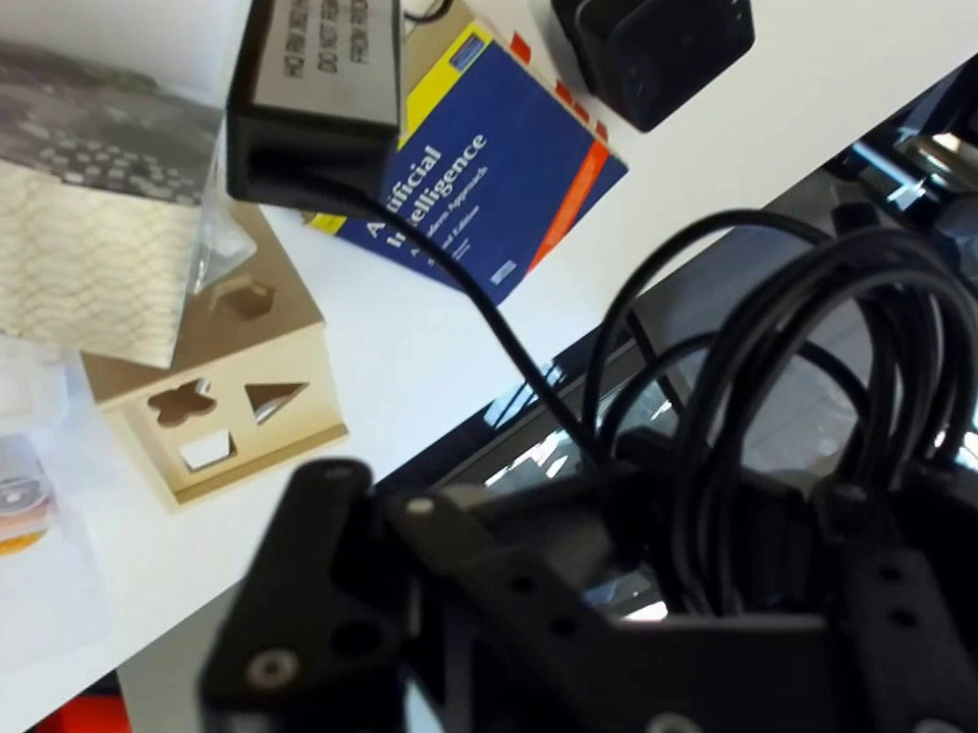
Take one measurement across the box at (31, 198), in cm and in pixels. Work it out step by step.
Physical span ≈ 15.0 cm
Edges: (4, 331), (61, 56)
Span in pixels = √((61 - 4)² + (331 - 56)²) = 281 px
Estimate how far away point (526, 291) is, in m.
0.834
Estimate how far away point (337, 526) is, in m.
0.112
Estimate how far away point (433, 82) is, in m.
0.521
